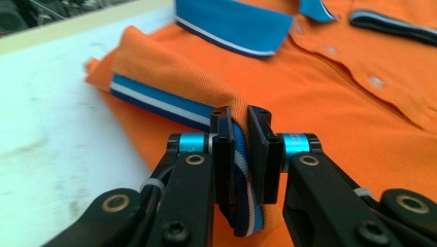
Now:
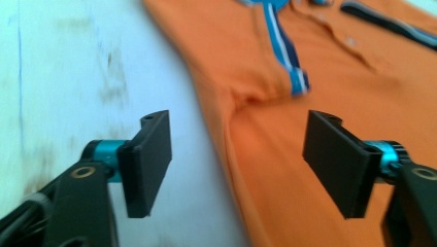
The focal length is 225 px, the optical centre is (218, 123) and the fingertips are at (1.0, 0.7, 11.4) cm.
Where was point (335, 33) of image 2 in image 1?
[355, 75]
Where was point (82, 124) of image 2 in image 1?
out of view
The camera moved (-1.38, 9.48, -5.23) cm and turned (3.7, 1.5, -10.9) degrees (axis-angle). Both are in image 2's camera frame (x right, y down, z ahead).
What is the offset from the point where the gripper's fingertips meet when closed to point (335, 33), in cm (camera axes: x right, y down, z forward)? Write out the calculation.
In image 1: (355, 75)
Lens distortion: small
With the camera's turn undone = (355, 75) rotated by (-3.7, -1.5, 10.9) degrees = (351, 116)
Shift in y = 116 − 33 = 83 px
Pixels from centre = 116 − 123 = -7 px
Depth = (focal length × move down − pixels from centre × move ahead) / shift = (225 × 9.48 − (-7) × (-5.23)) / 83 = (2133 − 36.61) / 83 = 2096.39 / 83 = 25.3 cm
Right of the camera ≈ 13.4 cm
Down from the camera ≈ -10.2 cm
Offset = (right, down, depth) − fingertips = (13.4, -10.2, 25.3) − (1.0, 0.7, 11.4) = (12.4, -10.9, 13.9) cm
Would closing now pinch that exact spot? no
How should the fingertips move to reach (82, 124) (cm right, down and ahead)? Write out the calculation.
In image 1: out of view, so can't triangulate
Depth ≈ 13.5 cm
Right of the camera = (x − centre x) × depth / focal length = (82 − 218) × 13.5 / 225 = -8.2 cm
Down from the camera = (y − centre y) × depth / focal length = (124 − 123) × 13.5 / 225 = 0.1 cm
Offset = (right, down, depth) − fingertips = (-8.2, 0.1, 13.5) − (1.0, 0.7, 11.4) = (-9.2, -0.6, 2.1) cm
Would closing now pinch that exact spot? no
